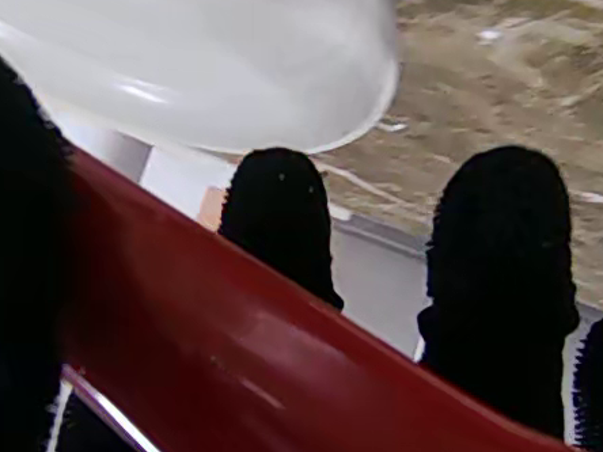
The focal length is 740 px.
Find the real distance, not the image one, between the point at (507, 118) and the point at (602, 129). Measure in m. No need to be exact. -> 0.03 metres
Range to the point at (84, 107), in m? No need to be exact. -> 0.33 metres
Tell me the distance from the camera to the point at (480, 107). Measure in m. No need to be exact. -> 0.29 metres
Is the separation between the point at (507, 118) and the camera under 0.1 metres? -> Nope
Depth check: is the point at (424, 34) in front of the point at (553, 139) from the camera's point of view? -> Yep
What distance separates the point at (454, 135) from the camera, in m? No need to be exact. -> 0.33 metres
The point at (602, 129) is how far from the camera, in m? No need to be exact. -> 0.28 metres
